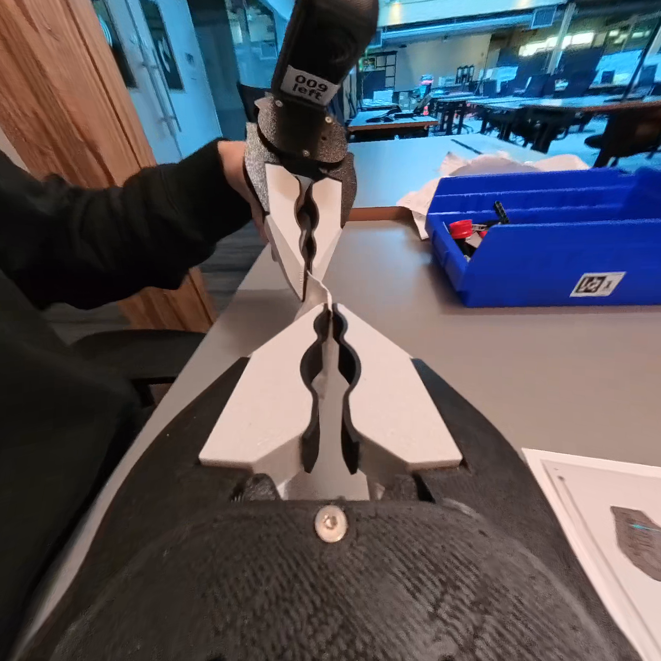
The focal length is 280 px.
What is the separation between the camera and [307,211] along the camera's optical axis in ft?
0.736

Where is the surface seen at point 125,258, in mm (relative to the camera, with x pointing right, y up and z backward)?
(-228, 80, -308)

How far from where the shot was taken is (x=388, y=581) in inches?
1.70

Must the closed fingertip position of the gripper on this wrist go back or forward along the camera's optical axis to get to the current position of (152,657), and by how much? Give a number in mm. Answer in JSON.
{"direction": "back", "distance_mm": 116}

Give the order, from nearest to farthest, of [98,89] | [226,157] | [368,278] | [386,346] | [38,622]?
[386,346]
[38,622]
[226,157]
[368,278]
[98,89]

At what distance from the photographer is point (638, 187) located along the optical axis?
15.54 inches

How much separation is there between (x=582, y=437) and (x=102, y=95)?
0.897 m

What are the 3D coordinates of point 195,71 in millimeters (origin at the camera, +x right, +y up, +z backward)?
(-1943, 3712, -3978)

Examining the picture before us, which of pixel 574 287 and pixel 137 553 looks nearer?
pixel 137 553

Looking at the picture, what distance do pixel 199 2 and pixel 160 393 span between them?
5.948 m

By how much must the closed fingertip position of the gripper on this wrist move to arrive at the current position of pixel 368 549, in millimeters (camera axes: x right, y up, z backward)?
(6, -51, 106)

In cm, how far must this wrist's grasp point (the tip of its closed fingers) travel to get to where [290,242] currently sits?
7.3

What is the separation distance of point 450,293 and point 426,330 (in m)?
0.087

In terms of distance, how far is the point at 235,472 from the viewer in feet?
0.202

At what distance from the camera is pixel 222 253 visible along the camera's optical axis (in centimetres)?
236.7

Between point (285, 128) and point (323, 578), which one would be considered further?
point (285, 128)

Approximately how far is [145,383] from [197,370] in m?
0.102

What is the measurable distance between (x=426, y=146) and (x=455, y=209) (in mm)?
1015

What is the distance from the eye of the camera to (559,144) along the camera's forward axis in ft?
13.025

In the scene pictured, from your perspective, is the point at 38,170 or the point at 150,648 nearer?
the point at 150,648

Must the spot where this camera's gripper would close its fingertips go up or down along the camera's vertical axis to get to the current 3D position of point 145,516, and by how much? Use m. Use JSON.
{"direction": "down", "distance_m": 0.051}

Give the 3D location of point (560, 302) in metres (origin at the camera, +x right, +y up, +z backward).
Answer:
(0.266, 0.032, -0.321)

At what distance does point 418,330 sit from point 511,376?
0.097 metres

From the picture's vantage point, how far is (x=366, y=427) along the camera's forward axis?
7.1 cm

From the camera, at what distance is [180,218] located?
28.8 cm

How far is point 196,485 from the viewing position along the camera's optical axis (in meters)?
0.059

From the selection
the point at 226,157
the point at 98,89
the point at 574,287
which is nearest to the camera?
the point at 226,157
